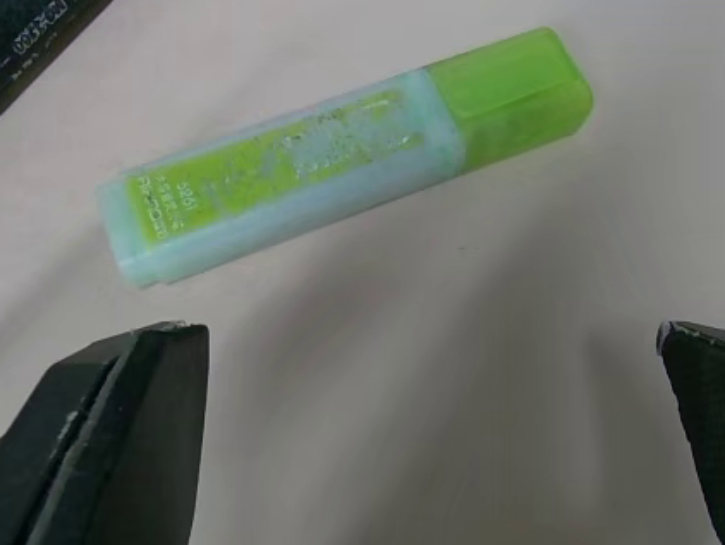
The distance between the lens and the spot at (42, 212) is 14.3 centimetres.
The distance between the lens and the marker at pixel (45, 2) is 14.6 centimetres.
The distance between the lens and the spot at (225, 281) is 13.8 centimetres.
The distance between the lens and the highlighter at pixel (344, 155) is 13.7 centimetres.
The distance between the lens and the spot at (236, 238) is 13.2 centimetres.
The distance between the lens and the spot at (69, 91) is 15.4 centimetres.
